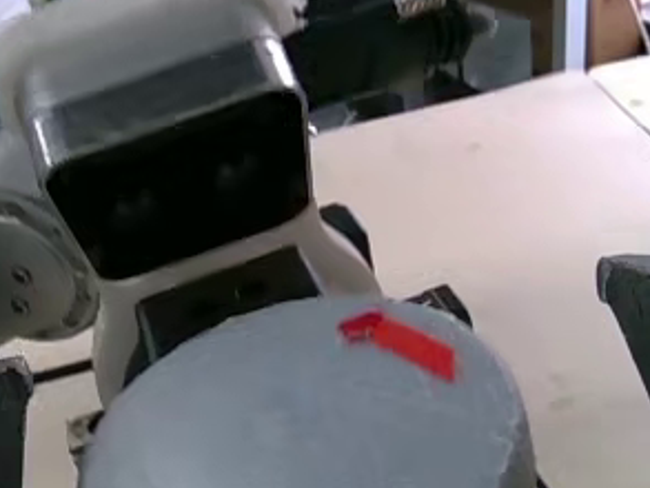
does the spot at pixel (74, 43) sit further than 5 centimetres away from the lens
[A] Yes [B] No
A

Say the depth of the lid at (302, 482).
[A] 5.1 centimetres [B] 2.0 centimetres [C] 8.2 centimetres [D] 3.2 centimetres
C

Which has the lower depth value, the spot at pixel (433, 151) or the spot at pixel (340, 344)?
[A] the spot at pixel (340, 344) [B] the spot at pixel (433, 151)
A

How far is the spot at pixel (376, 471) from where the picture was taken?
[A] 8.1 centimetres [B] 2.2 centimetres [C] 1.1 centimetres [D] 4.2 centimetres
A

